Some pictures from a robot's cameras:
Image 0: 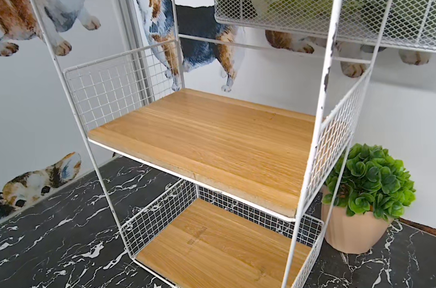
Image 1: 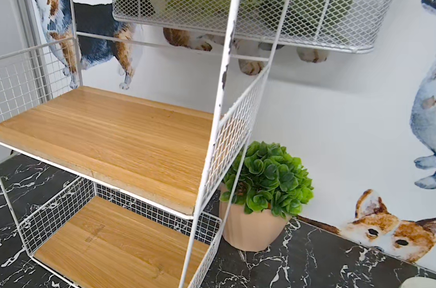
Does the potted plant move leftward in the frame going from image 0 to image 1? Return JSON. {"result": "yes"}
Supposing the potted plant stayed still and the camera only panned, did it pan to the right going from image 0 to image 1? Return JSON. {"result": "yes"}
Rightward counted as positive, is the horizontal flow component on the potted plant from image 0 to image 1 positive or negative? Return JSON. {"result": "negative"}
